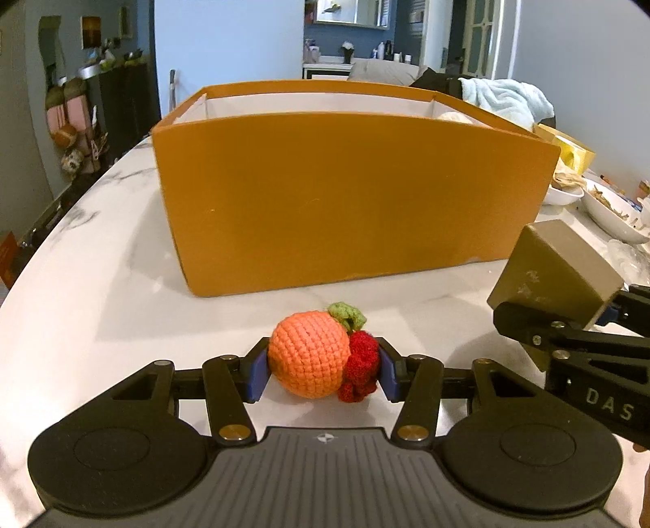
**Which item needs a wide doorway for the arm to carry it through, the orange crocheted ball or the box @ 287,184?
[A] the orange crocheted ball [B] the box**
B

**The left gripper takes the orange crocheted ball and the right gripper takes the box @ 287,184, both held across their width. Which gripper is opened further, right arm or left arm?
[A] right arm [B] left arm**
A

